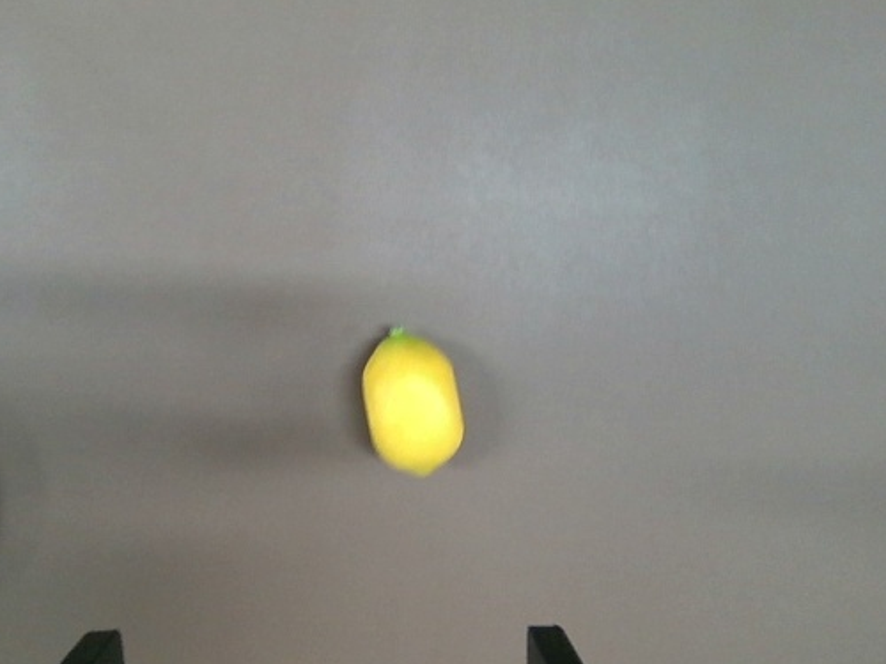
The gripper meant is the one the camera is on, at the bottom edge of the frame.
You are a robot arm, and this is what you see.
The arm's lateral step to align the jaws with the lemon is 3.7 centimetres right.
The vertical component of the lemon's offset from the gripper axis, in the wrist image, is 1.8 centimetres up.
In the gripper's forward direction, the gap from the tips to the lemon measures 23.9 centimetres.
